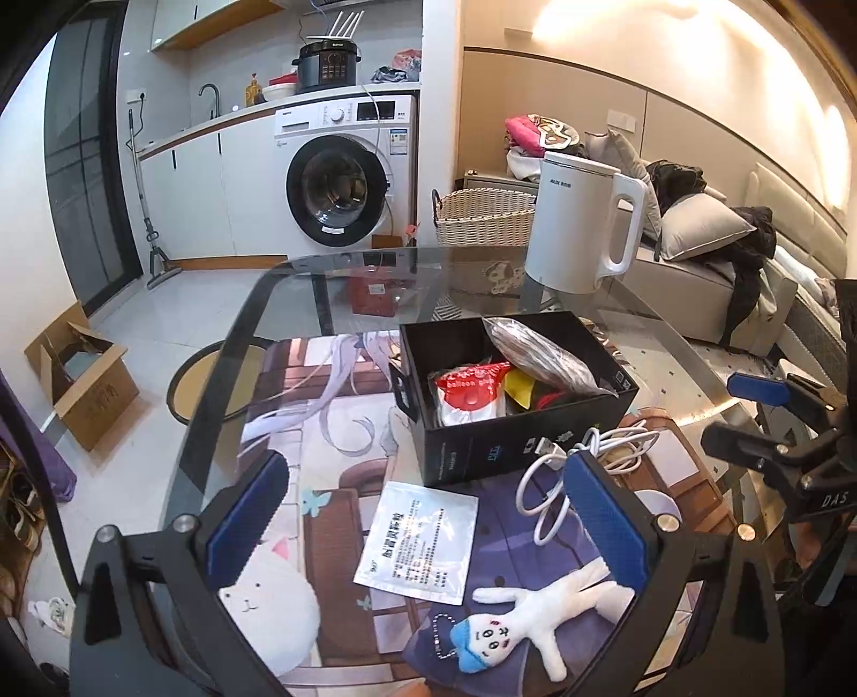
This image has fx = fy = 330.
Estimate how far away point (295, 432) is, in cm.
27.7
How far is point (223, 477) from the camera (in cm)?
23.2
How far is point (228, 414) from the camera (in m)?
0.290
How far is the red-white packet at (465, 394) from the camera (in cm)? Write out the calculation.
Actual size ≈ 5.4 cm
Opposite edges: (437, 398), (503, 389)
Apparent size = √((503 − 437)² + (398 − 389)²) = 67 px
Distance = focal length × actual size / apparent size = 330 × 5.4 / 67 = 26.6 cm
